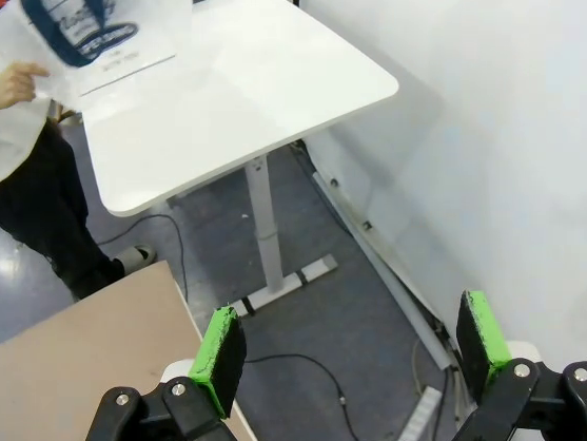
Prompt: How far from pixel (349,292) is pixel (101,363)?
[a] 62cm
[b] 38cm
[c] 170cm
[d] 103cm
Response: d

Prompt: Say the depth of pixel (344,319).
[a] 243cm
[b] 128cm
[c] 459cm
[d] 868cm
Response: b

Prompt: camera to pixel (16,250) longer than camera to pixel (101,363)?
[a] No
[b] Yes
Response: b

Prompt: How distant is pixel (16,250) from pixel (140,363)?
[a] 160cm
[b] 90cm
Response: a

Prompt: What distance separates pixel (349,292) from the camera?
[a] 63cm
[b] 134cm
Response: b

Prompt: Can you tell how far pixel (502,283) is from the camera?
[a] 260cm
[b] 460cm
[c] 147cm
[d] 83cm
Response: d

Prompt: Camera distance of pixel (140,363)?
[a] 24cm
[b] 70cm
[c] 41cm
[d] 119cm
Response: c

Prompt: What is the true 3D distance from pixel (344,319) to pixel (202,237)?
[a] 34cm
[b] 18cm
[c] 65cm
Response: c

